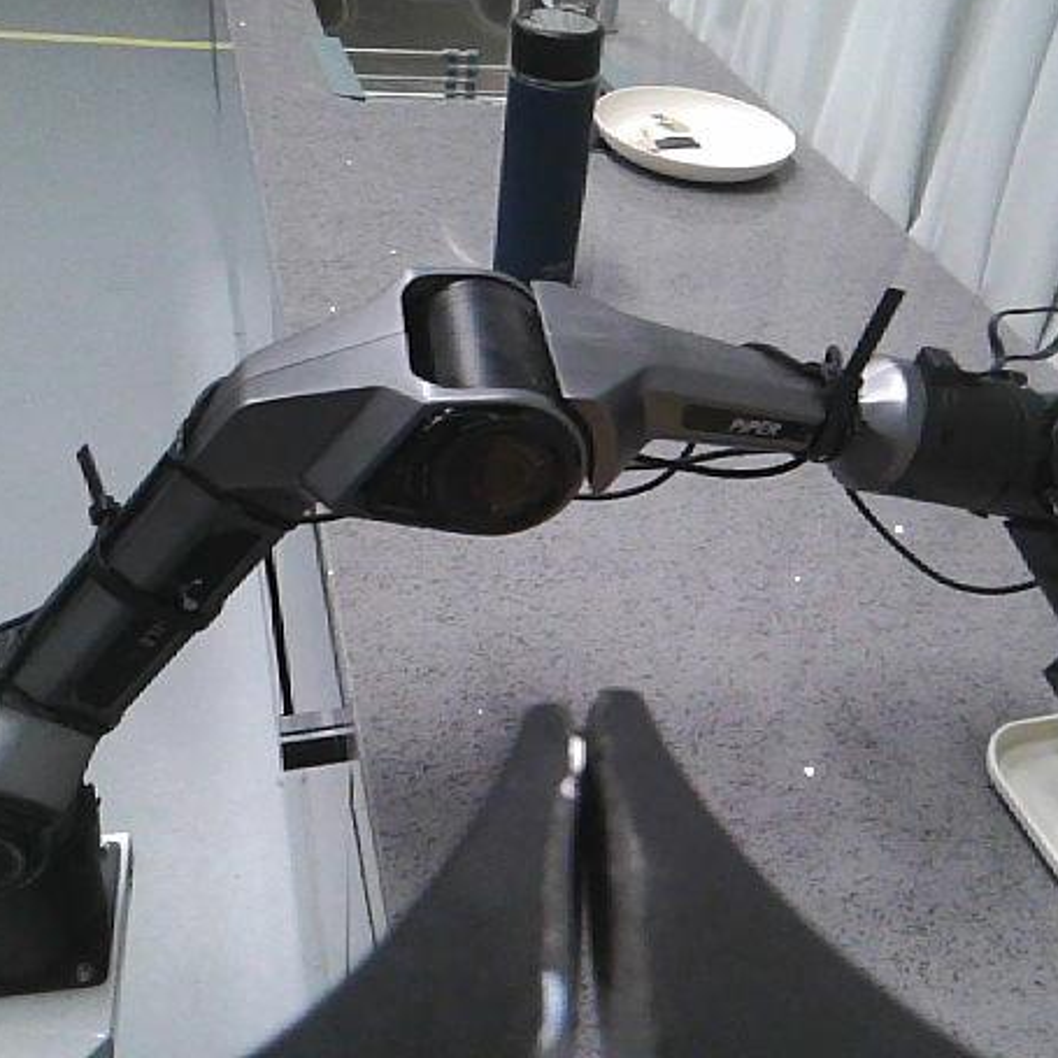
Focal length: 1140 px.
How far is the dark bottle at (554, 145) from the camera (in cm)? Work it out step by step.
Real size ≈ 6.7 cm
Edges: (503, 142), (588, 148)
Size in the image = √((588 − 503)² + (148 − 142)²) = 85 px
Distance from the camera = focal length × real size / size in the image = 1140 × 6.7 / 85 = 89.9 cm
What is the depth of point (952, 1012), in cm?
49.9
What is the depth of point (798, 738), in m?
0.61
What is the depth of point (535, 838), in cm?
8.5
